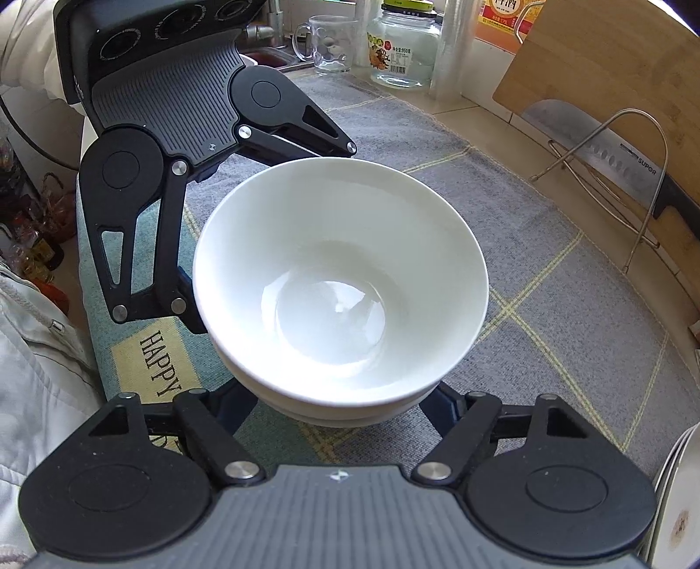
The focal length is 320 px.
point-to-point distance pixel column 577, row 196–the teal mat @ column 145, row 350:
46 cm
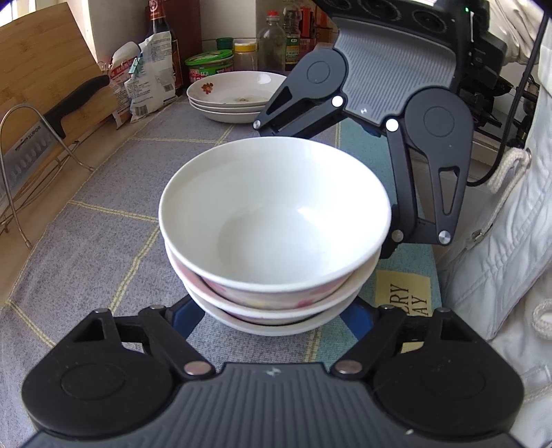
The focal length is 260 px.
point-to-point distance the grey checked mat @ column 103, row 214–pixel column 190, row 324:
21 cm
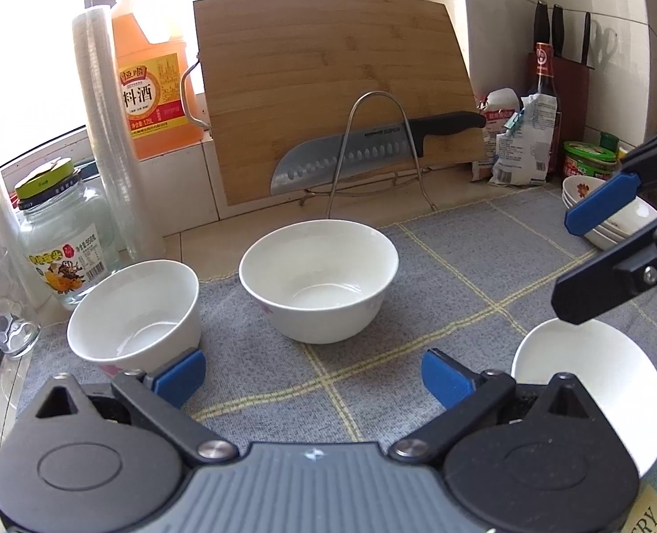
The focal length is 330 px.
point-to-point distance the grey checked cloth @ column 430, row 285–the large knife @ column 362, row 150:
17 cm
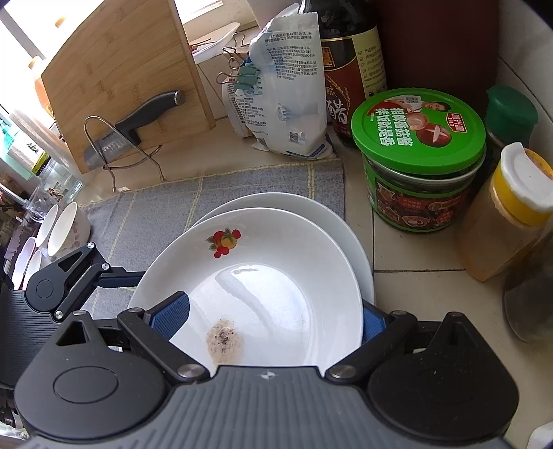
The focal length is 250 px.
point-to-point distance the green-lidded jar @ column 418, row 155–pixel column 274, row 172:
17 cm
